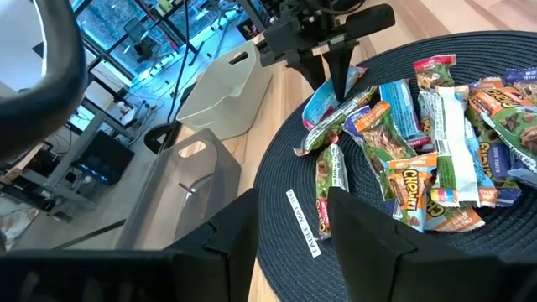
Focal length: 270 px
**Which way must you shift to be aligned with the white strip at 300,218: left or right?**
Right.

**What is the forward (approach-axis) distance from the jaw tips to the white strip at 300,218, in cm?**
17.3 centimetres.

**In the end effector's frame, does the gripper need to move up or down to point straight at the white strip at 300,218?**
Down.

